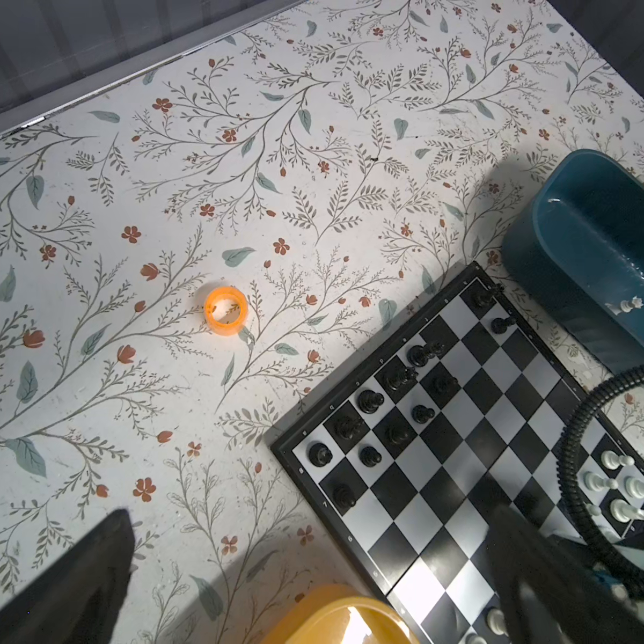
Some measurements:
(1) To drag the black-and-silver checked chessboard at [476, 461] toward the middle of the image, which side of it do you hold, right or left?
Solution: Left
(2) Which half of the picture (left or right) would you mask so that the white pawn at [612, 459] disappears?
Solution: Right
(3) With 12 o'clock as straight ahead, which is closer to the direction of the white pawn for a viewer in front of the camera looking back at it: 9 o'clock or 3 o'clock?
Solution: 9 o'clock
